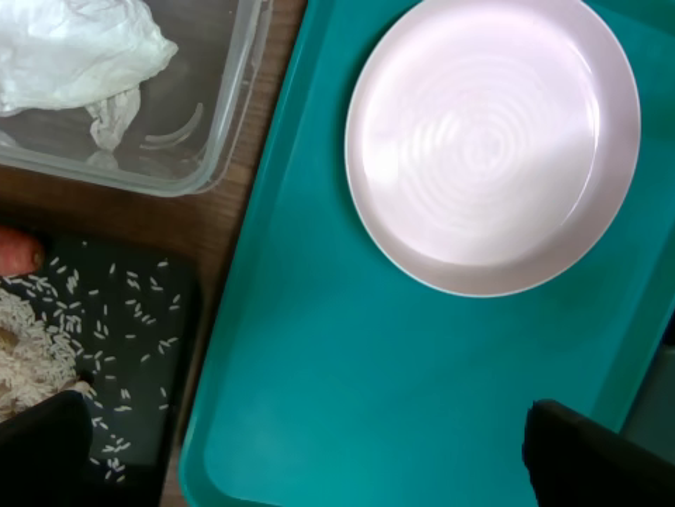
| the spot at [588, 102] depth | 30.1 centimeters |
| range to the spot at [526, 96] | 29.4 centimeters |
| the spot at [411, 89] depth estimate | 27.7 centimeters |
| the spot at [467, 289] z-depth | 30.6 centimeters |
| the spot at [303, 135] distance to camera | 27.7 centimeters |
